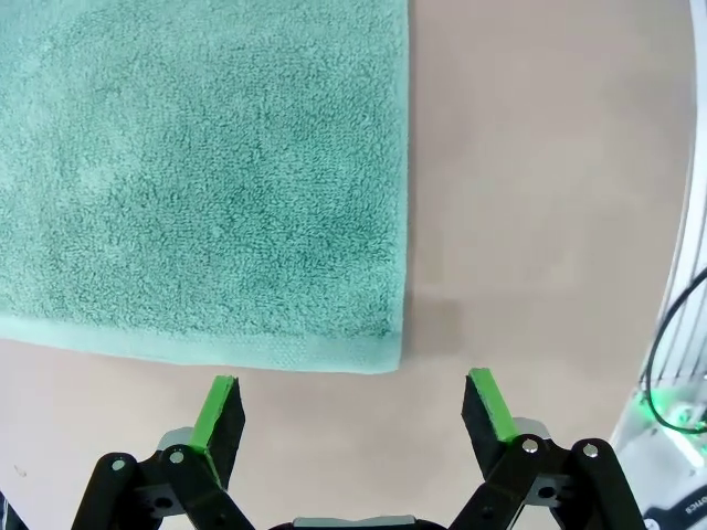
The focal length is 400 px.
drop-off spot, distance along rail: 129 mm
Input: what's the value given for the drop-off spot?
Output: 129 mm
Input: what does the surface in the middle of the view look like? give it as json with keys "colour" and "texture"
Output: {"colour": "beige", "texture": "smooth"}
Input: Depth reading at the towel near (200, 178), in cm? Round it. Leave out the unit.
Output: 16
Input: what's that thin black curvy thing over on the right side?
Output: it looks like a black cable.
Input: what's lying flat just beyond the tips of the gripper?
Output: a teal green towel is lying just beyond the gripper tips.
